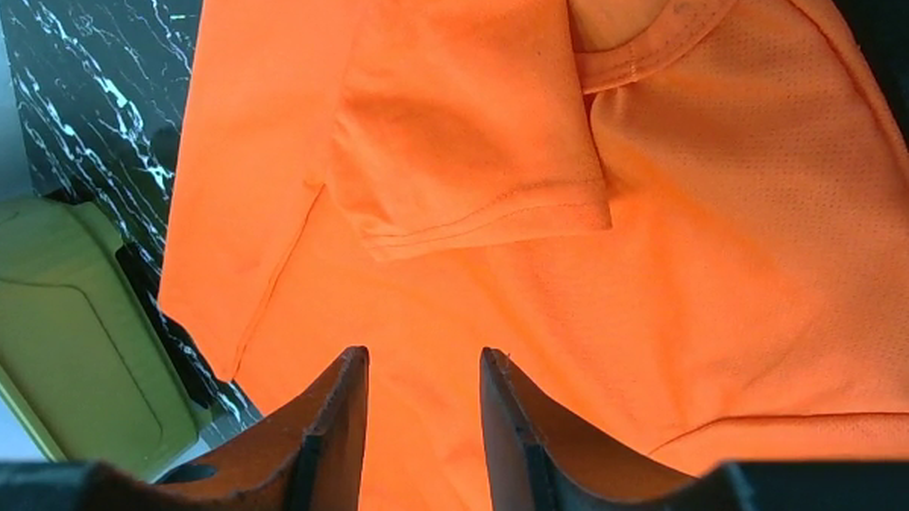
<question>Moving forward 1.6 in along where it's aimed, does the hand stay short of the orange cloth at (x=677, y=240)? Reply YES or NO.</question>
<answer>YES</answer>
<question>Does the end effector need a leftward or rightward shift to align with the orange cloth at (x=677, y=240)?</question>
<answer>Right</answer>
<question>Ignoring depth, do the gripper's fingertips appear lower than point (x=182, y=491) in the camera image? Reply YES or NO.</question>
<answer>NO</answer>
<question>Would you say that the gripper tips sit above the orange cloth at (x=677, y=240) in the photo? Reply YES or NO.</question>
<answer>NO</answer>
